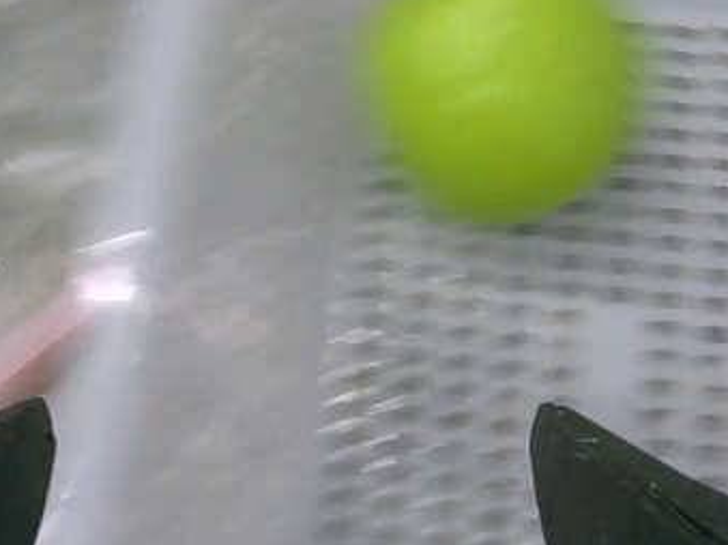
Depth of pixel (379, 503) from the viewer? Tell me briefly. It's 27.1 centimeters away.
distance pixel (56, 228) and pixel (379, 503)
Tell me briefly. About 15.0 centimeters apart.
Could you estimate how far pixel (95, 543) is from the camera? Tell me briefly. Somewhere near 19.1 centimeters.
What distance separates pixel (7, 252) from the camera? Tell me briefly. That's 29.9 centimeters.
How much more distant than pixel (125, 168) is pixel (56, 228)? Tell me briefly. About 10.8 centimeters.
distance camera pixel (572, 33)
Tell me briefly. Somewhere near 23.1 centimeters.
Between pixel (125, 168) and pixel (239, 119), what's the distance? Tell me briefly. Straight line: 5.2 centimeters.
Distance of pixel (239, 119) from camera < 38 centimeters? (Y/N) Y
